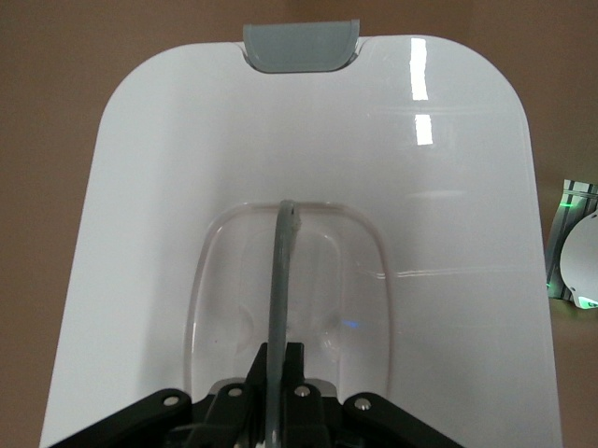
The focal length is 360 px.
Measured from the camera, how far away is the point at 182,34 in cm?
40.7

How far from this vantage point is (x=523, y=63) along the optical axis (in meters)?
0.449

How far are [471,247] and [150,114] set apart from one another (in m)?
0.196

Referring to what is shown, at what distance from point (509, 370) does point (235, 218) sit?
0.539 feet

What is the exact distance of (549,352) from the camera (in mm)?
166

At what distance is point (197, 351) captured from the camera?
205mm

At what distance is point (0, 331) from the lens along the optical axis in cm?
39.7

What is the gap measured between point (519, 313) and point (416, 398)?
0.065 m

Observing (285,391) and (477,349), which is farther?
(477,349)

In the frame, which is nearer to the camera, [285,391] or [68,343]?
[285,391]

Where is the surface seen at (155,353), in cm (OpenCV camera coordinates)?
(-7.9, 6.8, 19.5)

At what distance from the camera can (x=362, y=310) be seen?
0.202m

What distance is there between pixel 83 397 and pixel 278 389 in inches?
4.41

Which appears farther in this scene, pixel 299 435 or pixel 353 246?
pixel 353 246

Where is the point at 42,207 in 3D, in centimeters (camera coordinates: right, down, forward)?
(-28.8, -2.3, 39.8)

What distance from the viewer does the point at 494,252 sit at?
0.186 meters

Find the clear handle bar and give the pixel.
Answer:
(280,280)

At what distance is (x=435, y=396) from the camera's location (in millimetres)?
177
